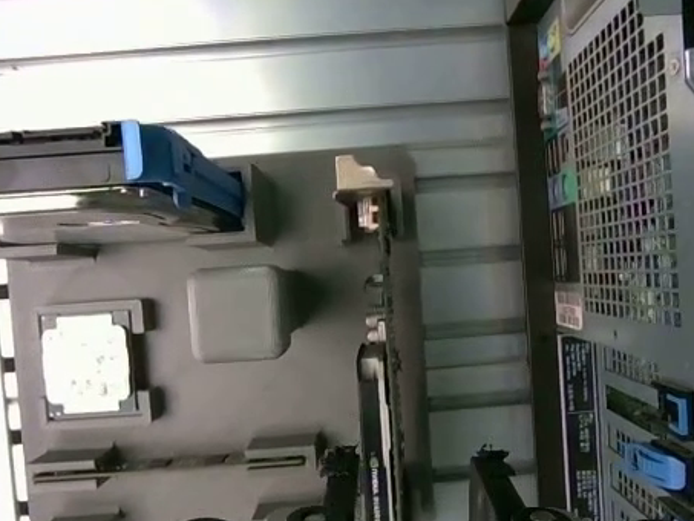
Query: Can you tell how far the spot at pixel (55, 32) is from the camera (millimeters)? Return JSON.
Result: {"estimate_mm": 339}
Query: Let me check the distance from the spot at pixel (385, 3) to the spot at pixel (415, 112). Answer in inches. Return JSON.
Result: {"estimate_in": 2.4}
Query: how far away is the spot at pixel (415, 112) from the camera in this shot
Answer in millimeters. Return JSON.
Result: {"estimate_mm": 325}
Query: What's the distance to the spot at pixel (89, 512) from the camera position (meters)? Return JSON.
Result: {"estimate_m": 0.326}
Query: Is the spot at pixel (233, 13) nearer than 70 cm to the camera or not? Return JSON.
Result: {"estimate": true}
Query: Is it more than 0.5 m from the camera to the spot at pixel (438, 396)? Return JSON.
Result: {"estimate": false}
